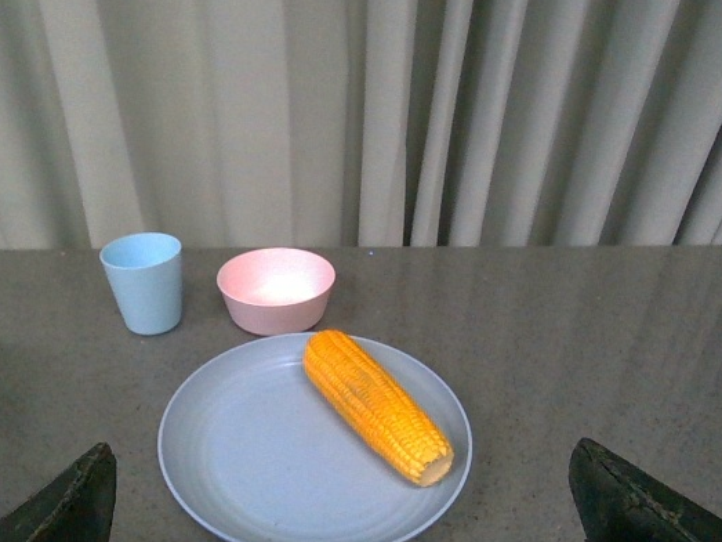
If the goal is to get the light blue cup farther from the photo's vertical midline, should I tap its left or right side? right
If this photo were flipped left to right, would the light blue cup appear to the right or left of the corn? right
